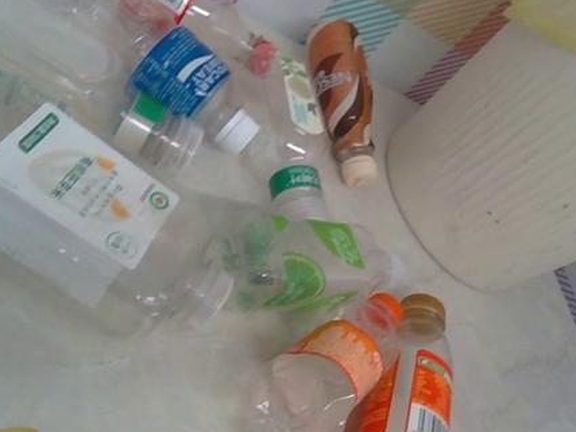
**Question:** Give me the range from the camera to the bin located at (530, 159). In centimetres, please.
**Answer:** 43.7 cm

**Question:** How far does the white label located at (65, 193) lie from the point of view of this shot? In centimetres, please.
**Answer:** 26.9 cm

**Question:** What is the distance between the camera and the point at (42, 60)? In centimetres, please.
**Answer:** 32.5 cm

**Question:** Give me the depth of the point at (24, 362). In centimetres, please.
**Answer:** 26.4 cm

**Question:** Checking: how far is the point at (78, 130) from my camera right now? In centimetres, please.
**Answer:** 29.2 cm

